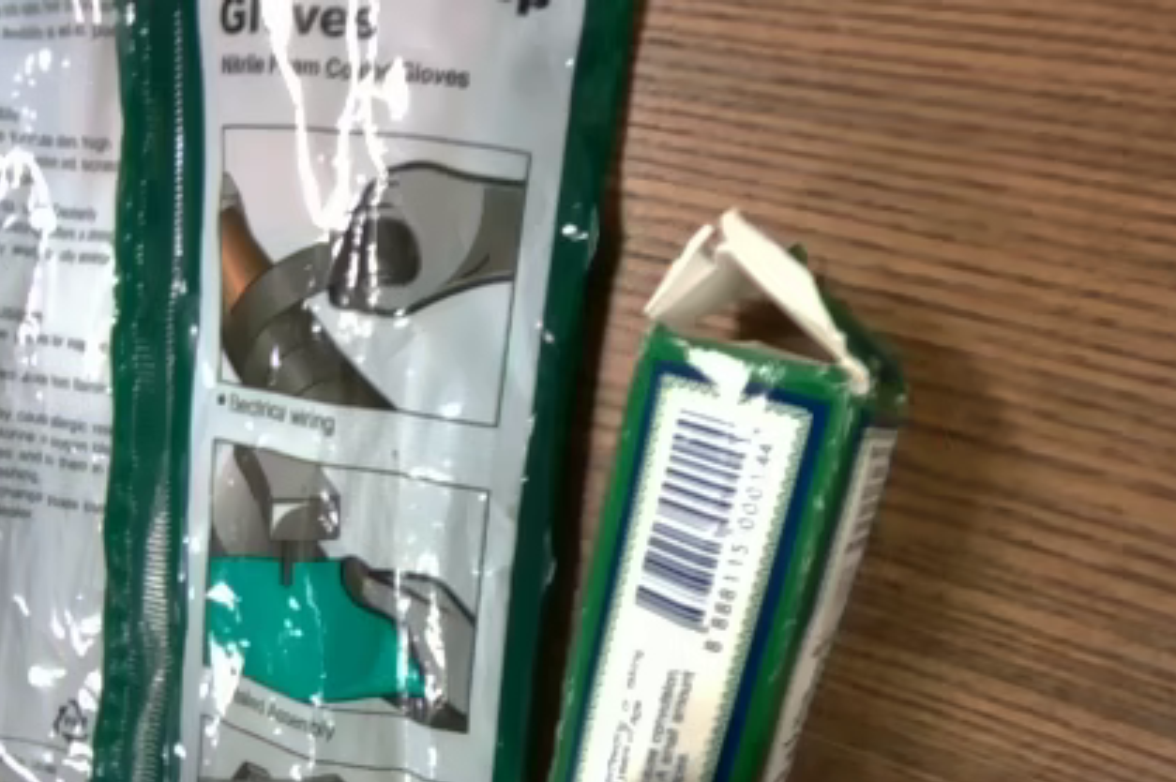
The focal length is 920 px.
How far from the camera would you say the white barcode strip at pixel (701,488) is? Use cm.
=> 10.0
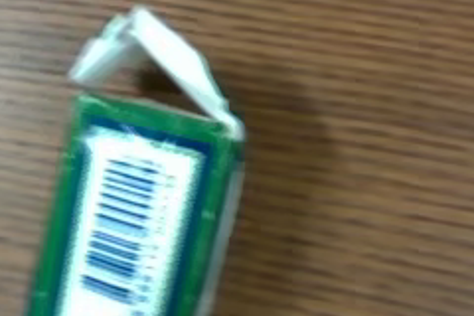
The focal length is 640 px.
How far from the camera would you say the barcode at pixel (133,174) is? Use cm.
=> 11.1
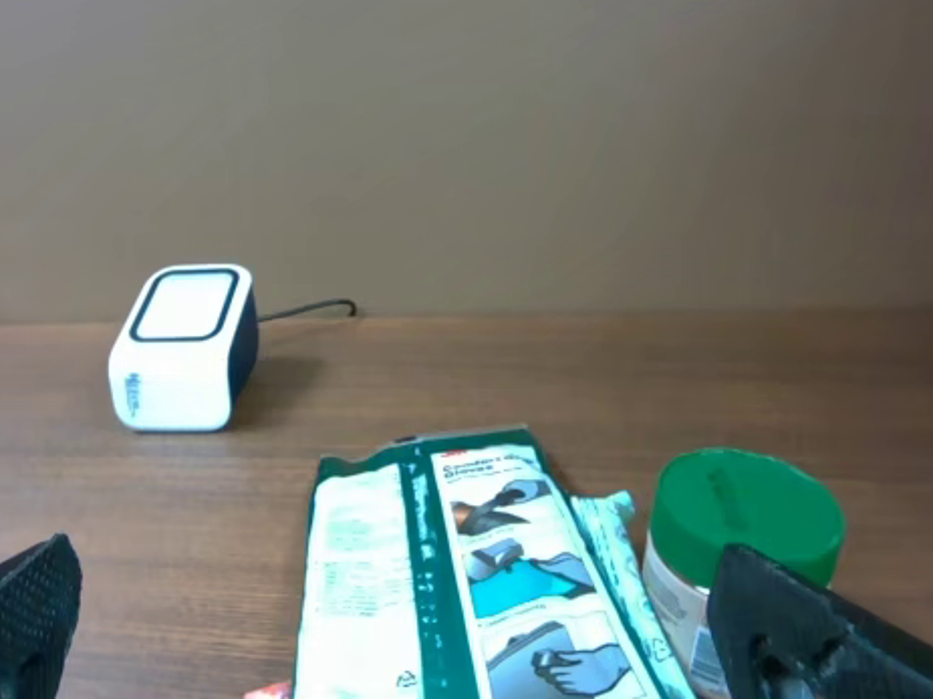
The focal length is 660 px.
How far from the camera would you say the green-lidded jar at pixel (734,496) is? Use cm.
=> 25.5
